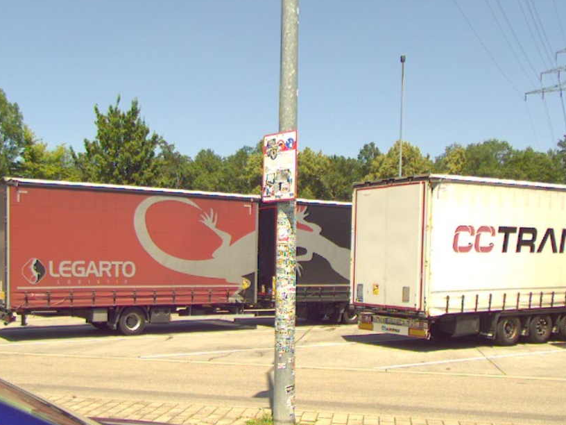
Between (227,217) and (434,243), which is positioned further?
(227,217)

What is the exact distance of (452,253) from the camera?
16958mm

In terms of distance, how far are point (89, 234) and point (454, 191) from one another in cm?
930

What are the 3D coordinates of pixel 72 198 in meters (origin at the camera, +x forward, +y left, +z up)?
(17.70, 5.58, 0.39)

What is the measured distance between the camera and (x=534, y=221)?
18.9 metres

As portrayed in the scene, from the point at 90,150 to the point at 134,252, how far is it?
29542 mm

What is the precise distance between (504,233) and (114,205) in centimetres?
1018

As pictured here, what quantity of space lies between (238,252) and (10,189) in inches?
284

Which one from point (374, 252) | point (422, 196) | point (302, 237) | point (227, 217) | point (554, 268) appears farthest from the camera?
point (302, 237)

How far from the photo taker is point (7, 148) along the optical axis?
131 ft

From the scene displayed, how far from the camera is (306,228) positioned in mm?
22490

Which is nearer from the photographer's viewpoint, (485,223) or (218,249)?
(485,223)

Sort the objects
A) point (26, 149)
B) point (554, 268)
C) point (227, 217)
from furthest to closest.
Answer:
1. point (26, 149)
2. point (227, 217)
3. point (554, 268)

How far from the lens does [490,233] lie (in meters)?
17.8

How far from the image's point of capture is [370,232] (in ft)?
58.3

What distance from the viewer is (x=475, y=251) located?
17.5m

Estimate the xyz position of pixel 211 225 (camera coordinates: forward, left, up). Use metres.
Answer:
(20.31, 2.18, -0.37)

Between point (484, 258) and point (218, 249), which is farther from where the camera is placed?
point (218, 249)

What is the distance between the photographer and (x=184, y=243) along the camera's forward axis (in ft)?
64.8

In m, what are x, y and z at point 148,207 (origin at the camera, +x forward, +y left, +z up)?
(19.06, 3.82, 0.15)

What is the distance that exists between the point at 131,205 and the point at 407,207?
7.39 m

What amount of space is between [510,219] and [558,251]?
2.26 m

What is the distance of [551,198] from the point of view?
1937 cm
